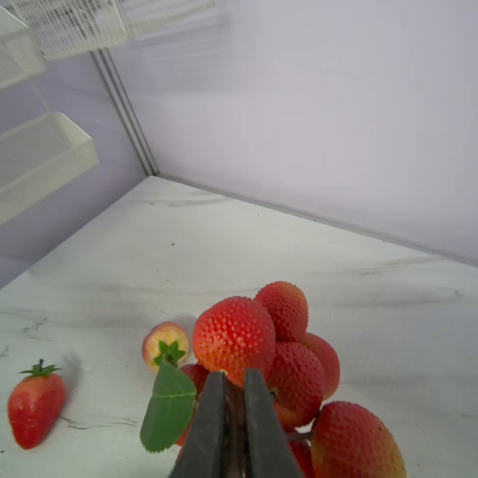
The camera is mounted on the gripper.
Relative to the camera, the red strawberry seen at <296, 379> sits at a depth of 12 centimetres.
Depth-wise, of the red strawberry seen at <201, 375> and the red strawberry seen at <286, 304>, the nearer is the red strawberry seen at <201, 375>.
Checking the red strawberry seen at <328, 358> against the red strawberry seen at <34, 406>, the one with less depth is the red strawberry seen at <328, 358>.
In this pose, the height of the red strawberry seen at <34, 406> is 5 centimetres.
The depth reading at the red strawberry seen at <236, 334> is 11 centimetres.
